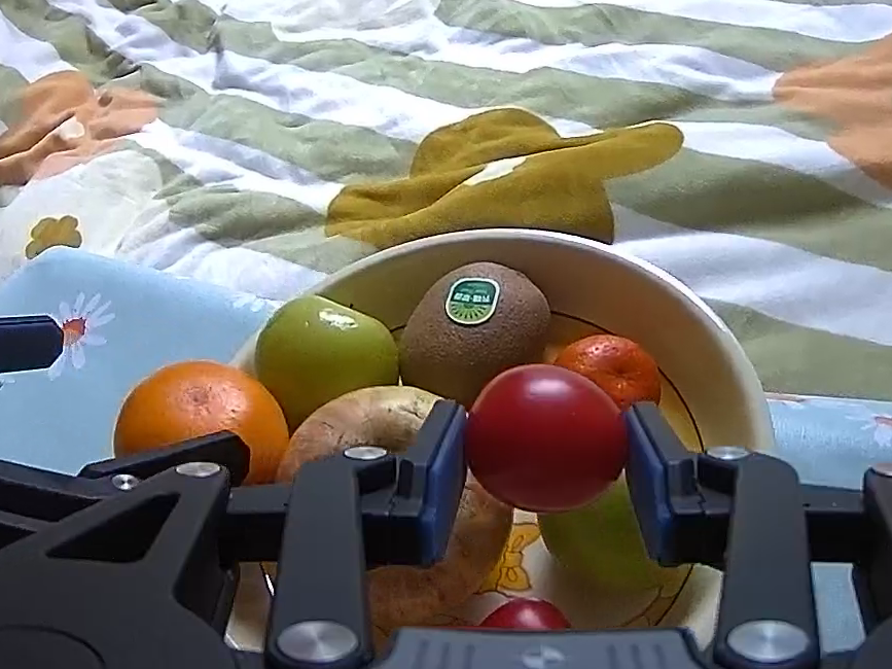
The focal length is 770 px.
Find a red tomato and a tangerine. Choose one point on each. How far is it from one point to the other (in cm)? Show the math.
Red tomato: at (544, 433), depth ≈ 13.2 cm
Tangerine: at (608, 359), depth ≈ 25.4 cm
Difference in the image plane ≈ 2.3 cm
Depth difference = 25.4 - 13.2 = 12.2 cm
Straight-line distance = √(difference in the image plane² + depth difference²) = √(2.3² + 12.2²) = 12.4 cm
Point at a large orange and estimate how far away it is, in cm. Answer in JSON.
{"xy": [184, 401], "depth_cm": 21.4}
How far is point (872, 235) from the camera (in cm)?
56.7
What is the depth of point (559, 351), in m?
0.284
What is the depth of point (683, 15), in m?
0.828
